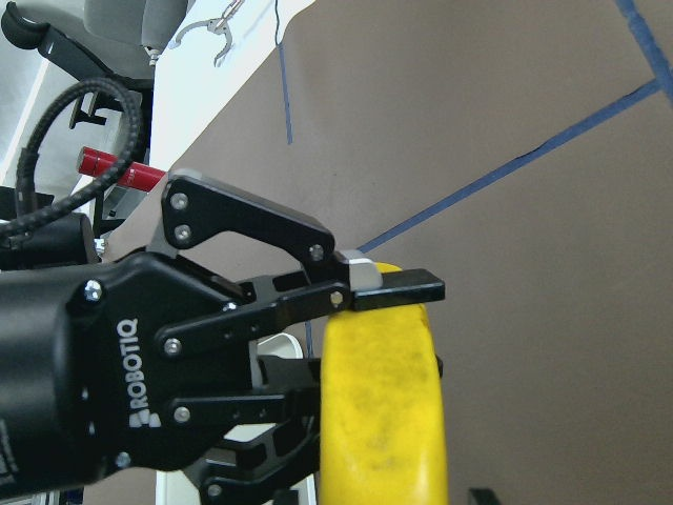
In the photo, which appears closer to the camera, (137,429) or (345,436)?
(345,436)

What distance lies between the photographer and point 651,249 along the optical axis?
1.012 feet

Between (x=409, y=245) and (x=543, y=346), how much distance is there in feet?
0.519

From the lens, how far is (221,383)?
16.2 cm

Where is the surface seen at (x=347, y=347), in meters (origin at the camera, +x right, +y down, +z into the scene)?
(0.003, 0.031, 0.154)

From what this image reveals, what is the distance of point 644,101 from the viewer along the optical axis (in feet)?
1.080

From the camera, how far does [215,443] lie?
0.166m

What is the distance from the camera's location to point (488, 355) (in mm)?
380

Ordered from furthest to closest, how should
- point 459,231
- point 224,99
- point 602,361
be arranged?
1. point 224,99
2. point 459,231
3. point 602,361

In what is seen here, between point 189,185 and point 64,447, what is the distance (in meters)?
0.084

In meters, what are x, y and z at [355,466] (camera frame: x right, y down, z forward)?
(0.005, 0.055, 0.124)

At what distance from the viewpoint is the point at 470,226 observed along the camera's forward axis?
0.417m

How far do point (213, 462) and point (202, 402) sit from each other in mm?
35

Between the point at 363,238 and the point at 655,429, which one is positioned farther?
the point at 363,238

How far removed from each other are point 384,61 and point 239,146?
0.318m

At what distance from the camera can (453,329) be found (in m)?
0.409

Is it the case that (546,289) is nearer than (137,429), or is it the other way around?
(137,429)

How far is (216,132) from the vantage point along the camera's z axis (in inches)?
33.94

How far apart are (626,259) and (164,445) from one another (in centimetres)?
29.9

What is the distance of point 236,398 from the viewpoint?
16.0 cm

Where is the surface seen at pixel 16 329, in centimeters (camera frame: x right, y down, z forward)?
(-9.2, 2.3, 13.8)

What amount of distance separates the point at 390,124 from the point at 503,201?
173mm

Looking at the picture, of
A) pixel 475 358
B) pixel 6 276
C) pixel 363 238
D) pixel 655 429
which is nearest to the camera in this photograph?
pixel 6 276
